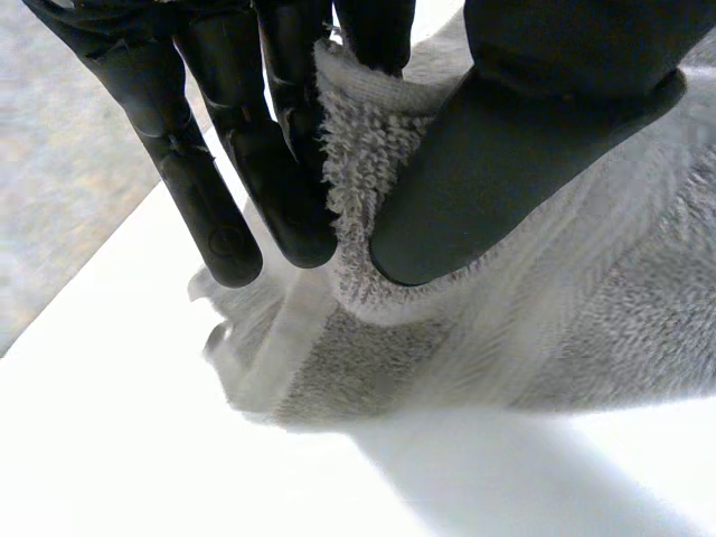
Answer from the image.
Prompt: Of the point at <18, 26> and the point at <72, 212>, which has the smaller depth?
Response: the point at <18, 26>

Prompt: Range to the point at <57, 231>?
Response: around 0.552 m

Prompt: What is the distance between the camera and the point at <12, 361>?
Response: around 0.517 m

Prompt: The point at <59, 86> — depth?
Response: around 0.504 m

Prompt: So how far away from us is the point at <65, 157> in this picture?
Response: around 0.530 m

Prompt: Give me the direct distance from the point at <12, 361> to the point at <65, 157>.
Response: around 0.253 m

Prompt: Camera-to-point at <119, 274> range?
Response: around 0.504 m

